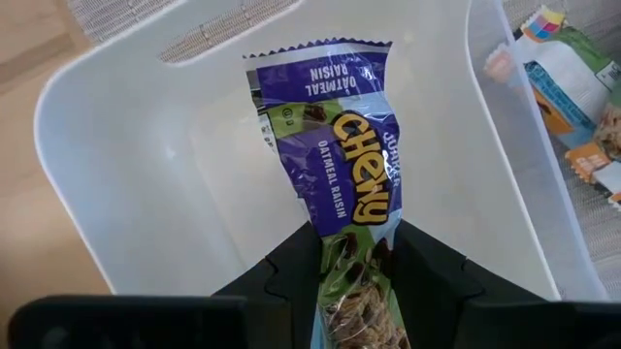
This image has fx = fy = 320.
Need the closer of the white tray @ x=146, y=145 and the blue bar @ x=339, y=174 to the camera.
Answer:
The blue bar is nearer.
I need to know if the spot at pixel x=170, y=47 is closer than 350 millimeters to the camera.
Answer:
yes
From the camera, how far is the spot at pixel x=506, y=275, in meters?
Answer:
0.177 meters.
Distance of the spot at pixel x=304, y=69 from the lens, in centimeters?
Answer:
Somewhere near 8.0 centimeters.
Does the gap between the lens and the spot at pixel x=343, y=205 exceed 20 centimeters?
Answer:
no
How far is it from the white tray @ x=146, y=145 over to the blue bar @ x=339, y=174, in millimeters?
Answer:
Straight line: 144 millimeters.
